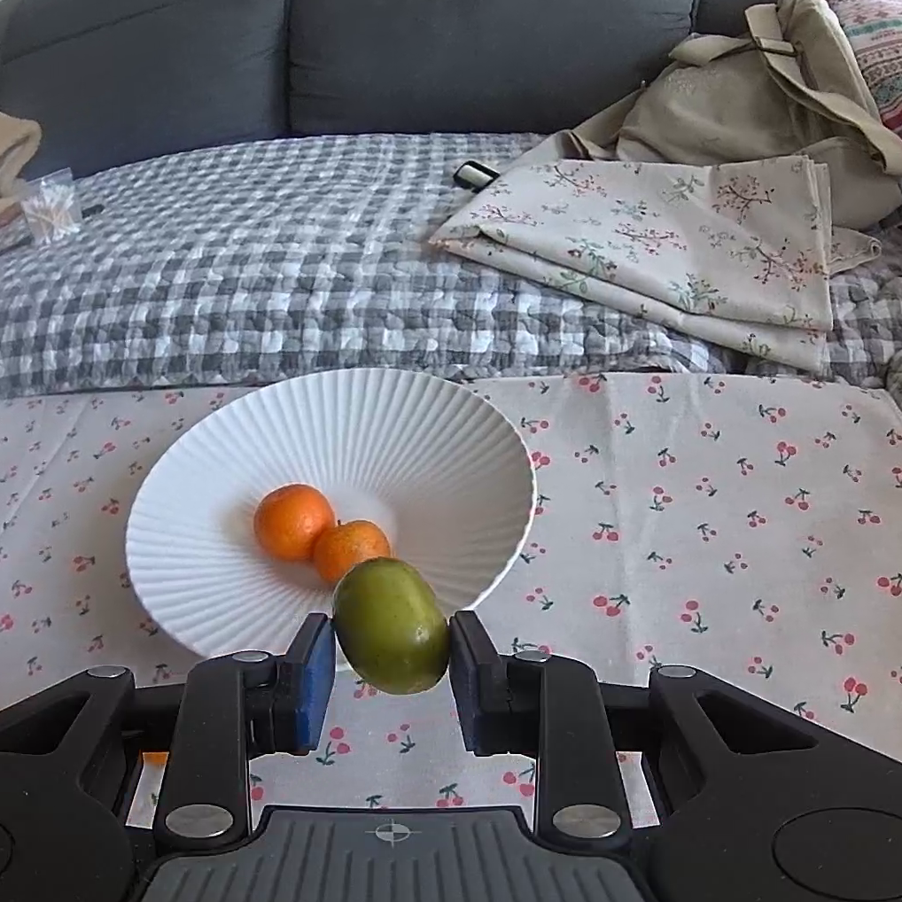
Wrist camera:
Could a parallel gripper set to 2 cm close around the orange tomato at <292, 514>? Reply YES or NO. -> NO
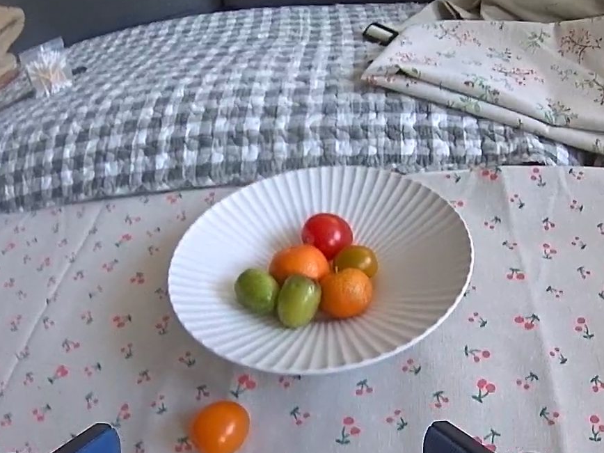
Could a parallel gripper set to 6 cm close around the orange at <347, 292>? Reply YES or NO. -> YES
